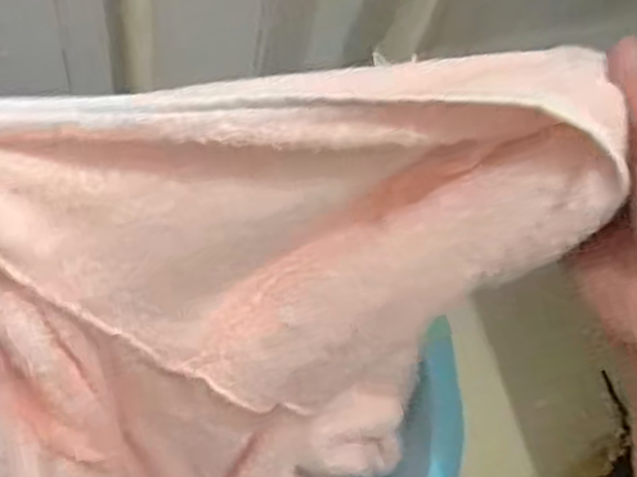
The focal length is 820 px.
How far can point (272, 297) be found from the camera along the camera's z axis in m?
0.415

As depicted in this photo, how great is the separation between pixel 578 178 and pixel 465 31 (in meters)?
0.440

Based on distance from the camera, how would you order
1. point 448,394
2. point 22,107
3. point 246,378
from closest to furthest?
point 22,107 → point 246,378 → point 448,394

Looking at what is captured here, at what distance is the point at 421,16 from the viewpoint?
2.009 feet

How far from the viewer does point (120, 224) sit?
35.3 centimetres

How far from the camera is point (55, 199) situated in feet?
1.099

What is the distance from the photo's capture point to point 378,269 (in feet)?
1.245

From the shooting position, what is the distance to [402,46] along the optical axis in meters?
0.641

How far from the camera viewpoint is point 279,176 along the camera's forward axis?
35.3 cm

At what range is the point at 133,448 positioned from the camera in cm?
49.5

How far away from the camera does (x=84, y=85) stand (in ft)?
2.005

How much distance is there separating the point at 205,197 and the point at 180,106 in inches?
2.13

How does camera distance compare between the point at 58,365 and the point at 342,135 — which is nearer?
the point at 342,135

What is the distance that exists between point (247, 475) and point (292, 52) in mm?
342

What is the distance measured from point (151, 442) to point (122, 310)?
0.143 metres

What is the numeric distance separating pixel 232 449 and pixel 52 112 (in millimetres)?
254

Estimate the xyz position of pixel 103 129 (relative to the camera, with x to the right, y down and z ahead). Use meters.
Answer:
(-0.083, -0.042, 0.314)

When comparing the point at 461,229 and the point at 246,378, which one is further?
the point at 246,378

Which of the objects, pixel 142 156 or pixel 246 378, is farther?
pixel 246 378

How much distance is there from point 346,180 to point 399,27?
11.84 inches

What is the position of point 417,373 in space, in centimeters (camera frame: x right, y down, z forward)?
(6.3, 8.8, 53.9)

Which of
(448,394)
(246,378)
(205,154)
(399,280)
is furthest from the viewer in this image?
(448,394)

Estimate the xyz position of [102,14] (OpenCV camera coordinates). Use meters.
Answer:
(-0.151, -0.156, 0.571)
